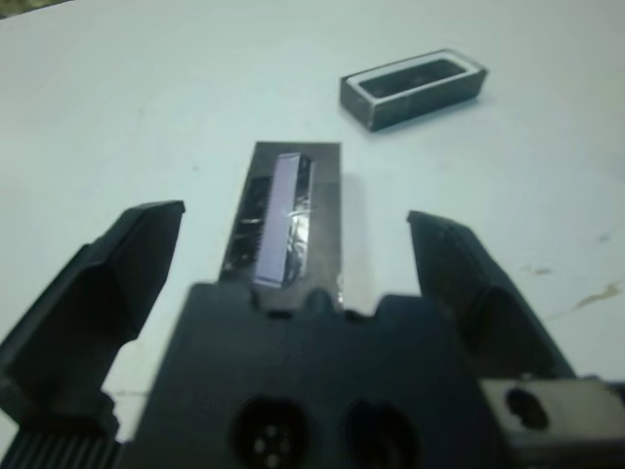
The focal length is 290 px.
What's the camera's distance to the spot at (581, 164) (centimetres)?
About 19.0 centimetres from the camera.
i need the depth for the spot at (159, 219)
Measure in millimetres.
I'd say 94 millimetres.
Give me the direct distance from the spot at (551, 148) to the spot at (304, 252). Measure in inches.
It's about 8.0 inches.
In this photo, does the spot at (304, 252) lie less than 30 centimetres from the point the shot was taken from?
yes
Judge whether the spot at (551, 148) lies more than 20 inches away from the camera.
no
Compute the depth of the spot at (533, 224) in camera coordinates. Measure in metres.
0.163 metres from the camera.
